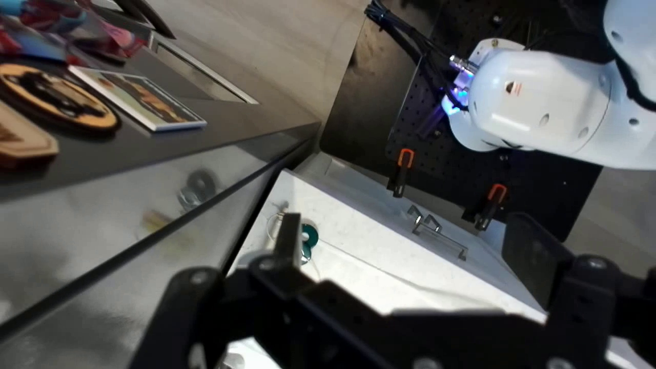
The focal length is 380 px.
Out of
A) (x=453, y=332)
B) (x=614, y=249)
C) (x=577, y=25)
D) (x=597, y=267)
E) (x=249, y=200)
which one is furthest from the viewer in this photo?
(x=614, y=249)

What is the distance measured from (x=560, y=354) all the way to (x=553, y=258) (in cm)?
6.3

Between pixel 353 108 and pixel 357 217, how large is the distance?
0.249 meters

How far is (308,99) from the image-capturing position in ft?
4.478

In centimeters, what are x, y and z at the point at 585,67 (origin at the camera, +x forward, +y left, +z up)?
(41.4, -28.1, 12.9)

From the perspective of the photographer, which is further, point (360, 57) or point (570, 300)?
point (360, 57)

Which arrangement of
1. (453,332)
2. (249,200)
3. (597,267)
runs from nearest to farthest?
(453,332), (597,267), (249,200)

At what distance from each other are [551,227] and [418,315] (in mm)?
896

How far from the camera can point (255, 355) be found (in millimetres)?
828

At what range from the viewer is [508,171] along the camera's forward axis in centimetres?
82.4

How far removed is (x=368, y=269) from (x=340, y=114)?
0.347m

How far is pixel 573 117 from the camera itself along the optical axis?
16.70 inches

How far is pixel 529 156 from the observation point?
81.4 cm

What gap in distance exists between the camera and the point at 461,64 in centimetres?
75.9

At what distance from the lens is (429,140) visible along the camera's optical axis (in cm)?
82.1

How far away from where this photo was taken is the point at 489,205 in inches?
32.65

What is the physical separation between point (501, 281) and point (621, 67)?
1.925ft

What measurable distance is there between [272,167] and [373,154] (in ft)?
0.871

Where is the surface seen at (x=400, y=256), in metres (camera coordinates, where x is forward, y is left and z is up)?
(0.779, -0.144, -0.148)

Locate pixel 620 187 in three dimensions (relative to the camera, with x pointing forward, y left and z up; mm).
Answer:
(1712, -1318, -10)

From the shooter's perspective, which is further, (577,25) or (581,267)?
(577,25)

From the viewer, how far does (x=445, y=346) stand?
0.275 ft
